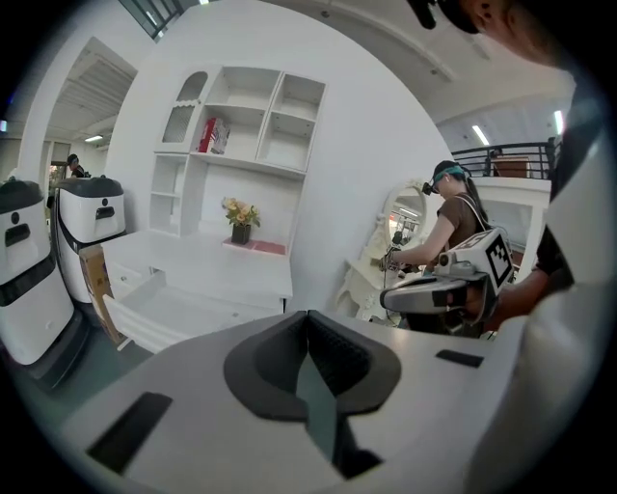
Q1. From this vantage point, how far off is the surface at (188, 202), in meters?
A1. 0.756 m

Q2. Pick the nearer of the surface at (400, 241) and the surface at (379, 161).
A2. the surface at (379, 161)

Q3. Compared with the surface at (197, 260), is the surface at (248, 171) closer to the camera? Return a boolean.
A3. false

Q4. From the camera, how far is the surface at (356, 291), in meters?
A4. 1.012 m

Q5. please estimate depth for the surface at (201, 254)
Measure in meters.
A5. 0.646 m

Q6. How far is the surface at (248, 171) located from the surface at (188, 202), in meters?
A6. 0.456 m

